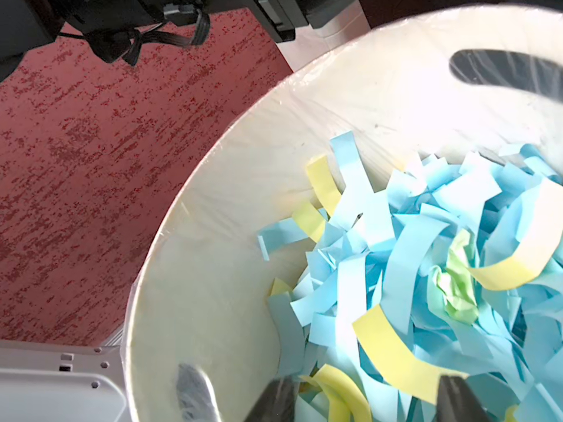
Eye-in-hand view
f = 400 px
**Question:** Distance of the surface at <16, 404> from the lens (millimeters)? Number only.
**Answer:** 355

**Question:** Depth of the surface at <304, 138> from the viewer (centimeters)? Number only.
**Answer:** 31.3

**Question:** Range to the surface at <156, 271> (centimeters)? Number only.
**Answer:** 24.4

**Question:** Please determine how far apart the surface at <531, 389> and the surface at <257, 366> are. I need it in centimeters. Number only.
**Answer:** 17.0

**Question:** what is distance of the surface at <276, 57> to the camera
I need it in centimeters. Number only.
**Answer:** 67.9

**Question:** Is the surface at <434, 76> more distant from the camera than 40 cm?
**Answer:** No

